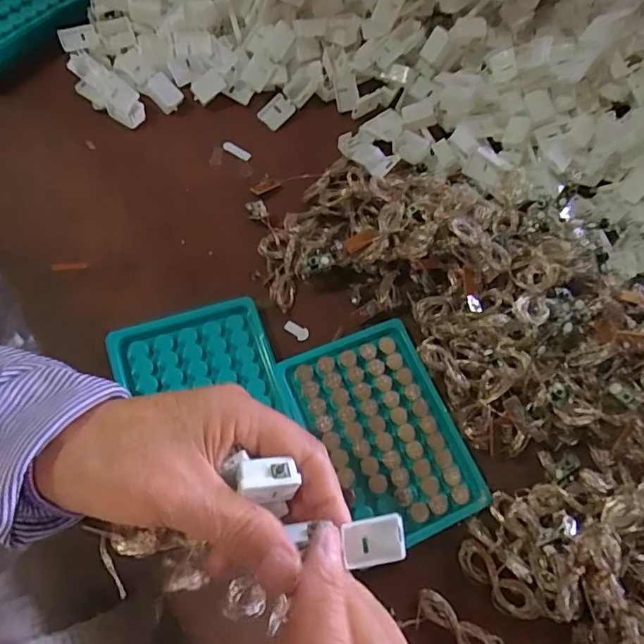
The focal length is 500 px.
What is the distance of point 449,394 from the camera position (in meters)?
0.325

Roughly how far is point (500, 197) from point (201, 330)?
10.00 inches

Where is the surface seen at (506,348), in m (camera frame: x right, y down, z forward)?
(0.122, 0.017, 0.331)

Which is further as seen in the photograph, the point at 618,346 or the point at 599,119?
the point at 599,119

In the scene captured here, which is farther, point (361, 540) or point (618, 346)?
point (618, 346)

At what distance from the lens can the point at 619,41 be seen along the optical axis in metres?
0.412

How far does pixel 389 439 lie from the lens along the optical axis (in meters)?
0.317

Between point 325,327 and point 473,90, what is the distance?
232 mm

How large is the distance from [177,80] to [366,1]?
0.565 feet

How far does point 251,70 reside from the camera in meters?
0.412

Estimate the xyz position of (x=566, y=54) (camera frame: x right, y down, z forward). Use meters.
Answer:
(0.203, -0.222, 0.416)

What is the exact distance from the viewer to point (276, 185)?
394mm

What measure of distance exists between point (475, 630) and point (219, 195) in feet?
1.100

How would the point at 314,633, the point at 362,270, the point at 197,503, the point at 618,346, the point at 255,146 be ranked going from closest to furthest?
the point at 314,633, the point at 197,503, the point at 618,346, the point at 362,270, the point at 255,146

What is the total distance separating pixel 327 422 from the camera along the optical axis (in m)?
0.314

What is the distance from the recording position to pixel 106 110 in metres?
0.394

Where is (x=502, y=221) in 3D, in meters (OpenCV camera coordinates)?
(0.143, -0.080, 0.398)

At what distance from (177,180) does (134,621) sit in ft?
1.007

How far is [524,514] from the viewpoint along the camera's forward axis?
0.297m

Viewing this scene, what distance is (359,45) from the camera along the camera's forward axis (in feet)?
1.433

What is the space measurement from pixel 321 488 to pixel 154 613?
202 mm

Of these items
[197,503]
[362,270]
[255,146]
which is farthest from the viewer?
[255,146]

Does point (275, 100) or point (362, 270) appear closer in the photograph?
point (362, 270)
